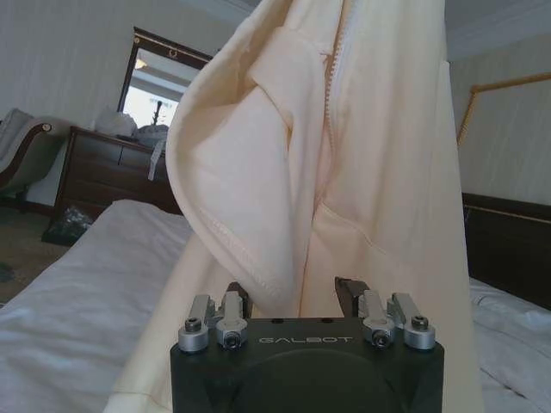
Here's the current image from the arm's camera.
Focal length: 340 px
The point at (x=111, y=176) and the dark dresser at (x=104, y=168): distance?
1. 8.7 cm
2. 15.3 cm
1.
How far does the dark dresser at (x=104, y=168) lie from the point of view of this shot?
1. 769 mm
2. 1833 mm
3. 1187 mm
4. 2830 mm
4.
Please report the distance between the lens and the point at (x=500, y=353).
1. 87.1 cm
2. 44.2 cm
1.
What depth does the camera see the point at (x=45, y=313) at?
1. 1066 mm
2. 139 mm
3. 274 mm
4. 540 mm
4.
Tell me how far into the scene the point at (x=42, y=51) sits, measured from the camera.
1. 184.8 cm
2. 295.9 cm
2.
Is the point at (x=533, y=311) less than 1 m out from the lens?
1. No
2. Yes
1.
